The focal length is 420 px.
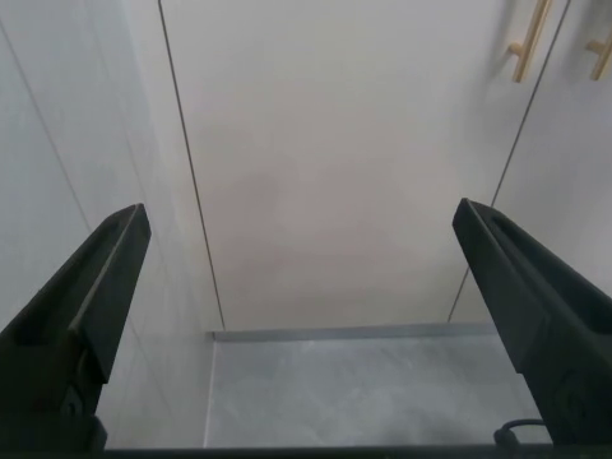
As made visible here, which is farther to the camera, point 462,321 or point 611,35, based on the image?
point 462,321

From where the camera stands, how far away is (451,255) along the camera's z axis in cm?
64.8

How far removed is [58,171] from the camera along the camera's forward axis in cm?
26.2

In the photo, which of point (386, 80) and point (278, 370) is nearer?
point (386, 80)

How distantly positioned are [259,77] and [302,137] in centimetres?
8.7

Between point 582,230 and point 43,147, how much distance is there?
693mm

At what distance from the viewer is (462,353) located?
2.667 feet

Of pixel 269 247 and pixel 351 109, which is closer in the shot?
pixel 351 109

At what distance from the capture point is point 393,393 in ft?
2.460

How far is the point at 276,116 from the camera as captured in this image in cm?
46.5

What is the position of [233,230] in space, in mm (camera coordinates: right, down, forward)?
(-101, 1, 570)

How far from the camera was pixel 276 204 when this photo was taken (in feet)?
1.800

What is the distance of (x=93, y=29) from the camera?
0.313 meters

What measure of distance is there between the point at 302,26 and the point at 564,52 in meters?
0.277

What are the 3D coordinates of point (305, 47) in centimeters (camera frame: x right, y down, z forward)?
(-0.1, -18.2, 41.8)

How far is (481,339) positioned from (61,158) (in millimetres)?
806

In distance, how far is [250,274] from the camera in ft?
2.079

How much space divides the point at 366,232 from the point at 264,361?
0.346 meters

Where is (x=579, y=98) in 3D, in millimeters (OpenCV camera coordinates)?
(310, -148, 494)

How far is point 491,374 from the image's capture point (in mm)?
785

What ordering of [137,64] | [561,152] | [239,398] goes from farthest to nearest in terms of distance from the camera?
1. [239,398]
2. [561,152]
3. [137,64]

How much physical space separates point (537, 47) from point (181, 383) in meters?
0.567

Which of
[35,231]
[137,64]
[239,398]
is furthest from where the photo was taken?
[239,398]
